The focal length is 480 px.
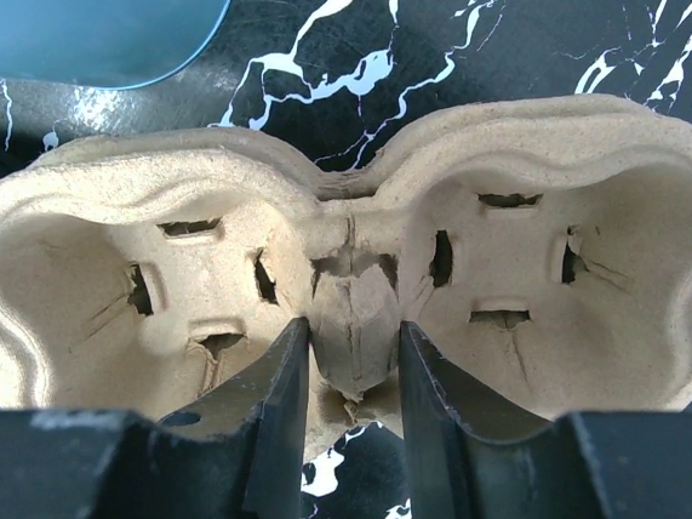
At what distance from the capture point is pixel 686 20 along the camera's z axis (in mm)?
180

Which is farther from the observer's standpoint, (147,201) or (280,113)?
(280,113)

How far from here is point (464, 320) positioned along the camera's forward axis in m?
0.172

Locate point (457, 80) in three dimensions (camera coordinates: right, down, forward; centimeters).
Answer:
(4.4, -7.1, 18.7)

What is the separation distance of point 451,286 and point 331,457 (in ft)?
0.417

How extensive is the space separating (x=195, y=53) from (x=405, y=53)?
0.081 m

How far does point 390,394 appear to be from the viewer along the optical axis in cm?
14.4

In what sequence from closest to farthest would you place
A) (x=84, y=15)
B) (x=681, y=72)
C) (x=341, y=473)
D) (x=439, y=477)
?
(x=439, y=477)
(x=84, y=15)
(x=681, y=72)
(x=341, y=473)

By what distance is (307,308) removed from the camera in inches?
5.52

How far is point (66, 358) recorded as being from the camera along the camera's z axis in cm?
14.2

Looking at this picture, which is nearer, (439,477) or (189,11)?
(439,477)

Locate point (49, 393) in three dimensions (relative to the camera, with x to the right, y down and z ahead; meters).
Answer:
(-0.086, 0.039, 0.139)

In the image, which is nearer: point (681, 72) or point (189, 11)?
point (189, 11)

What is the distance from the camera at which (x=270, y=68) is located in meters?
0.186

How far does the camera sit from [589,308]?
15.9 cm

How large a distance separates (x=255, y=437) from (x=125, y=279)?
11.8cm

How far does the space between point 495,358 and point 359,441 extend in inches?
4.17

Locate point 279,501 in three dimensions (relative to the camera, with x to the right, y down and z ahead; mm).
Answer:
(-11, 40, 78)

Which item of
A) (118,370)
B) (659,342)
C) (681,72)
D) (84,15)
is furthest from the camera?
(681,72)

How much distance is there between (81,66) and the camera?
141mm

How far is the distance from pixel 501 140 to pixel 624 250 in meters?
0.064

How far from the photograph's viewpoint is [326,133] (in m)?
0.193

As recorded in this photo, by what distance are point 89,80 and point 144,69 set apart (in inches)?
0.73
